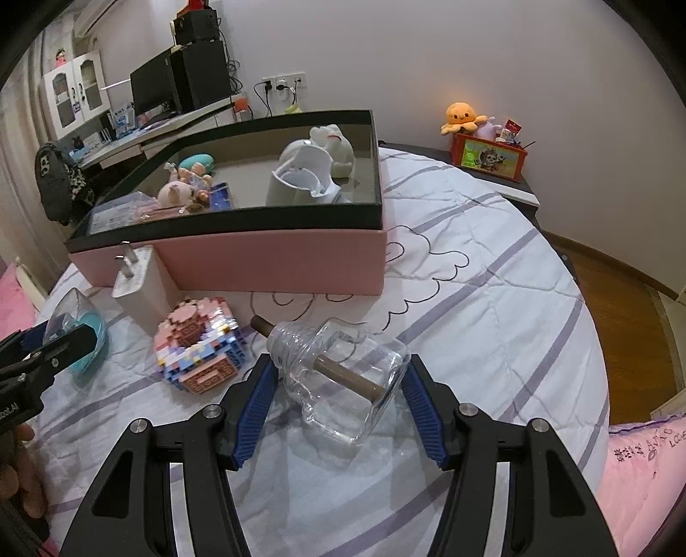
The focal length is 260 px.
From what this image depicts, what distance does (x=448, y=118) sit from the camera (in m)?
0.86

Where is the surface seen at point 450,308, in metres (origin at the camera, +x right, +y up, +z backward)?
(0.063, -0.008, -0.139)

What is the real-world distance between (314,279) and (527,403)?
131 mm

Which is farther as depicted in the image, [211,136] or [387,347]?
[211,136]

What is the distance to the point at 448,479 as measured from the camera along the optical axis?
3.26 inches

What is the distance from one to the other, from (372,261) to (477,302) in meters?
0.07

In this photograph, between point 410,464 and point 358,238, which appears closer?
point 410,464

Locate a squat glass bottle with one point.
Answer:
(343, 381)

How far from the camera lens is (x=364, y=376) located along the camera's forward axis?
0.10 m

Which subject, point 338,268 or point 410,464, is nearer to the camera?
point 410,464

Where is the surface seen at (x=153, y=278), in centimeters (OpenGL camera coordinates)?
(-10.5, 0.9, -12.5)

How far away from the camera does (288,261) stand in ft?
0.44

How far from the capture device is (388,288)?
0.499 feet

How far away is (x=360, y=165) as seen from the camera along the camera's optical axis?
0.26 metres

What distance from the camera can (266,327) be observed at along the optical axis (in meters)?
0.12

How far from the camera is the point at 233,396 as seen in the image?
81 millimetres

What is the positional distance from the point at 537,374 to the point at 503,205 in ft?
0.56

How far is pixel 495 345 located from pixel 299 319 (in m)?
0.11
